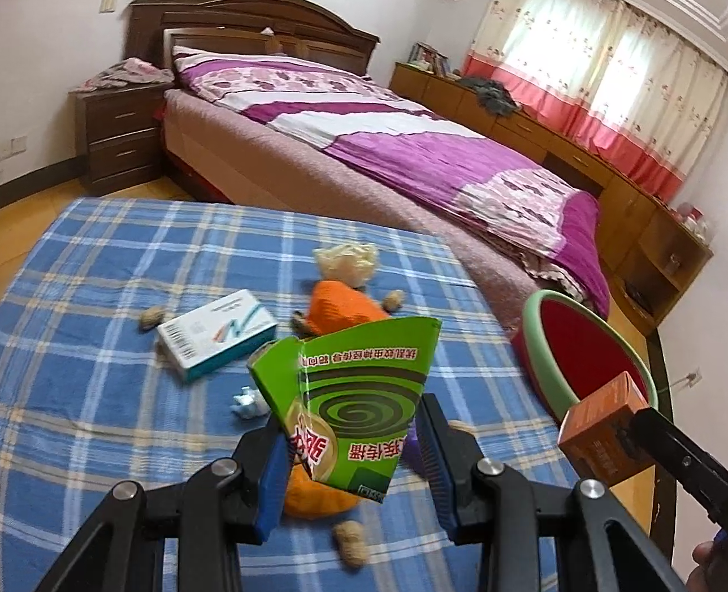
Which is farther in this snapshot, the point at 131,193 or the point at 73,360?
the point at 131,193

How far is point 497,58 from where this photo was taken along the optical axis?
8.726 ft

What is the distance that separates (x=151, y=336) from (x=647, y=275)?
2973mm

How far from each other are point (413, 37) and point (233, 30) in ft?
7.233

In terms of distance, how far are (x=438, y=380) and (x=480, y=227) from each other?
608mm

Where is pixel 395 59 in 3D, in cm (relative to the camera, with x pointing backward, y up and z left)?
(-295.2, 242.2, -32.6)

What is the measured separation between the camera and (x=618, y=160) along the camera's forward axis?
7.910ft

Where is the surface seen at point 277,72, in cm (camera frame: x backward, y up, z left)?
(-163.2, 127.0, 48.2)

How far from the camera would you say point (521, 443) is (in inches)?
11.10

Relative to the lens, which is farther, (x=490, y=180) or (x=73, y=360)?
(x=490, y=180)

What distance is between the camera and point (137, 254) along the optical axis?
1.032 feet

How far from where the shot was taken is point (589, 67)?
216.6 centimetres

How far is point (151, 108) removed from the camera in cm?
124.8

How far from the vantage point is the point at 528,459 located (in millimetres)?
269

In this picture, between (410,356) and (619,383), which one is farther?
(619,383)

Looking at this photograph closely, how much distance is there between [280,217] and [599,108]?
3.363 meters

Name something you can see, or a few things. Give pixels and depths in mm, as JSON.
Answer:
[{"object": "worktop", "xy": [83, 390], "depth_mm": 191}]

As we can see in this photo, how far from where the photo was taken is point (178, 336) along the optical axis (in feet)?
0.785
